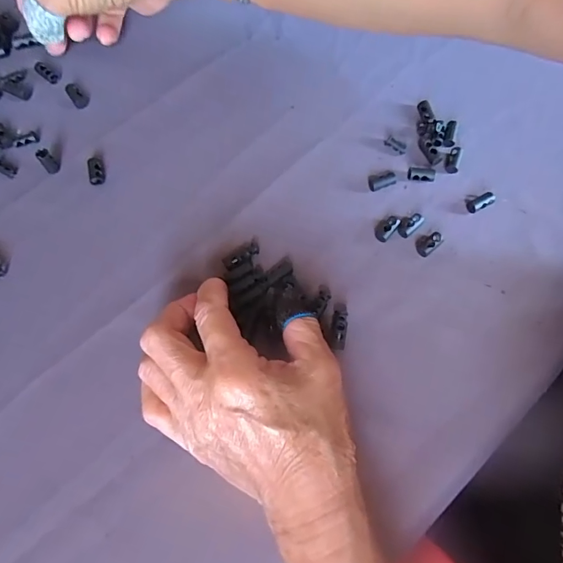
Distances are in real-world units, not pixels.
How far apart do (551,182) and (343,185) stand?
0.152 meters

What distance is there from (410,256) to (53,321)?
9.37 inches

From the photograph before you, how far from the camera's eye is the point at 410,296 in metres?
0.289

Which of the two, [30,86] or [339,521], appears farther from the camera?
[30,86]

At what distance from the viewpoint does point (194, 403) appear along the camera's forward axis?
0.721 feet

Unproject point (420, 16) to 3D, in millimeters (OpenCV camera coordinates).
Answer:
(84, -160, 263)

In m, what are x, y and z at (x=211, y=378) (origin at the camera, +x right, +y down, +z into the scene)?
(-0.035, 0.048, 0.215)

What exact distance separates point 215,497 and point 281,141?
245mm

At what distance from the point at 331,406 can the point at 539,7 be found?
23.7 cm

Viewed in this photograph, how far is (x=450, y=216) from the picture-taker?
311 millimetres

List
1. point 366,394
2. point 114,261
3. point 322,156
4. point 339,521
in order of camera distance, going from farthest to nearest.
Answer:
point 322,156 > point 114,261 > point 366,394 > point 339,521

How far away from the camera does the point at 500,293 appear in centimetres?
29.2

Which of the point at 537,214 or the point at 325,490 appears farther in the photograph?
the point at 537,214

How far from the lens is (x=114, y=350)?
0.902ft

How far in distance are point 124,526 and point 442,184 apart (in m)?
0.302

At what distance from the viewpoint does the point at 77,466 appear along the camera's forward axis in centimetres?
25.2

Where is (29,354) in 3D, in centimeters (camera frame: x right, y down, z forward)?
(-15.7, 4.6, 27.2)

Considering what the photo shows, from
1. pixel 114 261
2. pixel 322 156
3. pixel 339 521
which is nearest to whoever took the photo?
pixel 339 521

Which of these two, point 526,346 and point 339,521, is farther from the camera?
point 526,346

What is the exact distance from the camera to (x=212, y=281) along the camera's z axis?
0.254 meters

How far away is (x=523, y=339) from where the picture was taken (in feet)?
0.932

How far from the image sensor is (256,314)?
27.7cm

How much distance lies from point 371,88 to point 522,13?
0.123m
